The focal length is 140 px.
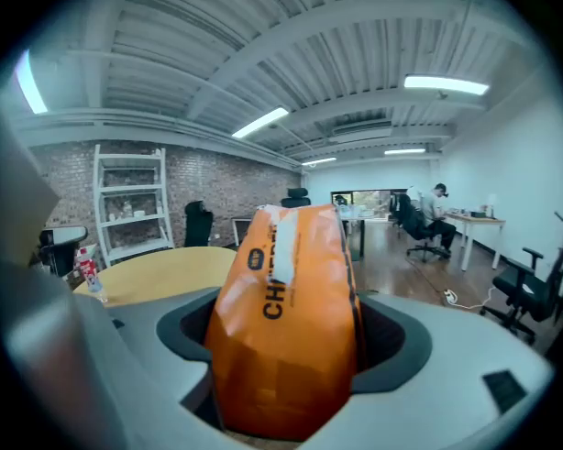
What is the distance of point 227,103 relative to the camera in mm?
1836

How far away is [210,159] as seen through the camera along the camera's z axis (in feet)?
8.568

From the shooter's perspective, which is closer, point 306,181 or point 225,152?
point 225,152

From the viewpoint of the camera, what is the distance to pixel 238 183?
328.5 centimetres

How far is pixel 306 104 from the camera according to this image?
6.619 feet

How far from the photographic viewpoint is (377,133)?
234.2 cm

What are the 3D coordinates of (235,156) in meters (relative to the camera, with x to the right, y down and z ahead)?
(-1.156, -1.692, 3.124)

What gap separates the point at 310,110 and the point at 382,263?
9.564 ft

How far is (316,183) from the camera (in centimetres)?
508.4

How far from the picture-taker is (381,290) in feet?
3.855

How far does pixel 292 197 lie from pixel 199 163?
2079 mm

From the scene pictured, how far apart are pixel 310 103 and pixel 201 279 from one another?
9.788 feet

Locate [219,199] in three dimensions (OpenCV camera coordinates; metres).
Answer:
(-1.362, -0.558, 2.880)

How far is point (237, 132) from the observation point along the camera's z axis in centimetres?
200.8

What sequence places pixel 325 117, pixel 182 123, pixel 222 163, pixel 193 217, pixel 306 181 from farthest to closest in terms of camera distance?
pixel 306 181 > pixel 222 163 > pixel 325 117 > pixel 182 123 > pixel 193 217

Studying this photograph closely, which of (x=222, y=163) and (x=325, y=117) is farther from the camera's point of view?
(x=222, y=163)

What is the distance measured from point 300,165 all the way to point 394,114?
341.8 centimetres

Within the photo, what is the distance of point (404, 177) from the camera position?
3356 millimetres

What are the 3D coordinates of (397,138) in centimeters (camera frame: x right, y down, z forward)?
(302.1, -225.7, 256.6)

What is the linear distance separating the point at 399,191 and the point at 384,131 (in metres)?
2.395

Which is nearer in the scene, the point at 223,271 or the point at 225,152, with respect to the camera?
the point at 223,271

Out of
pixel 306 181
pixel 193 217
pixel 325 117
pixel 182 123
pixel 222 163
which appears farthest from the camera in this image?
pixel 306 181

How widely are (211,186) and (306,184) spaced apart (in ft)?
12.117
